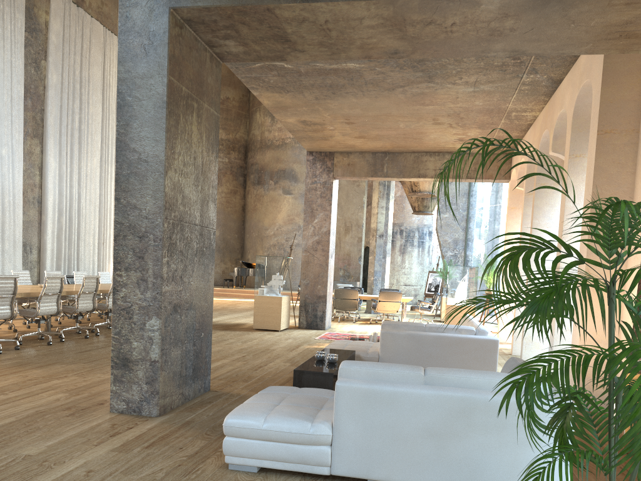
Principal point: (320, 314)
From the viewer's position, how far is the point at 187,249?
4.90m

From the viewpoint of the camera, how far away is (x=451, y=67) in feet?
22.2

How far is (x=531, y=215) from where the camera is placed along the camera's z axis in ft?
30.7

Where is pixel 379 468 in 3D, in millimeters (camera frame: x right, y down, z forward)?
(350, 906, 3254)

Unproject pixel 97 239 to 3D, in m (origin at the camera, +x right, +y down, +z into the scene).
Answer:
(-7.25, -2.45, 17.92)

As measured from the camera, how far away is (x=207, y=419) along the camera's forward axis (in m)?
4.57

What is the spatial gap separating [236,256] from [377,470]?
82.9 feet

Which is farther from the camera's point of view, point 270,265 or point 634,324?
point 270,265

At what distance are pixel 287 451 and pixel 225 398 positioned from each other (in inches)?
83.5

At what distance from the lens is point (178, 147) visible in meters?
4.60

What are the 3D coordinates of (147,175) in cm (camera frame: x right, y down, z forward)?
(-139, -113, 443)

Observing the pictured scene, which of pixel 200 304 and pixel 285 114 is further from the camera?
pixel 285 114

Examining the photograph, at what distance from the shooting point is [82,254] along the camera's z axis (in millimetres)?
17105

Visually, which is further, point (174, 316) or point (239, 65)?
point (239, 65)

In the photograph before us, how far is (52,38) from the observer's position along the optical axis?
1517 centimetres

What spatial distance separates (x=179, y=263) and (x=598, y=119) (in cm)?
424

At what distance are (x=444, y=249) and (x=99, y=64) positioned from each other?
12398 mm

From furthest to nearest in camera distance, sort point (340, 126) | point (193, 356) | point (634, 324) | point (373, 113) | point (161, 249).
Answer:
point (340, 126), point (373, 113), point (193, 356), point (161, 249), point (634, 324)

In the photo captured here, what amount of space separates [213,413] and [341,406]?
1.86m

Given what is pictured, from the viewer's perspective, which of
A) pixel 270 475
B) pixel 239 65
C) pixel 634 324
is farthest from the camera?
pixel 239 65

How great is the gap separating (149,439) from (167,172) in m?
2.10

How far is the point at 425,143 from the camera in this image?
10622 millimetres

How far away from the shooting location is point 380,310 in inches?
554
